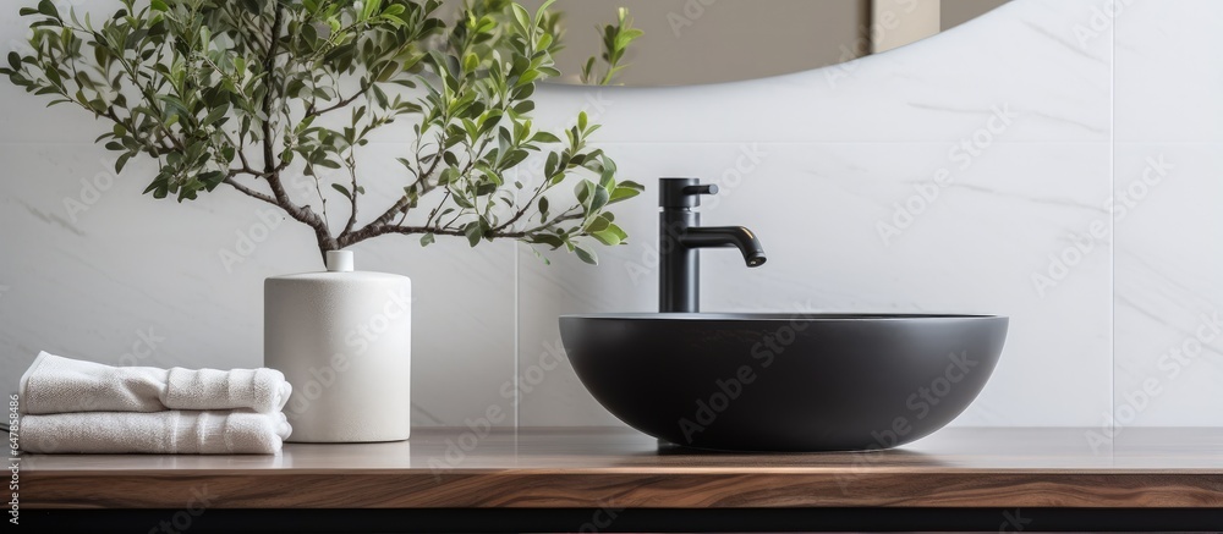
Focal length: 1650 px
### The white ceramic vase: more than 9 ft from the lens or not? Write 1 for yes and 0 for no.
0

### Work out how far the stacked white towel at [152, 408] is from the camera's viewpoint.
Approximately 4.8 ft.

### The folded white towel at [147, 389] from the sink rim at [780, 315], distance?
Approximately 2.1 ft.

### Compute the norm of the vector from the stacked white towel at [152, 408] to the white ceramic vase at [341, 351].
Approximately 0.6 ft.

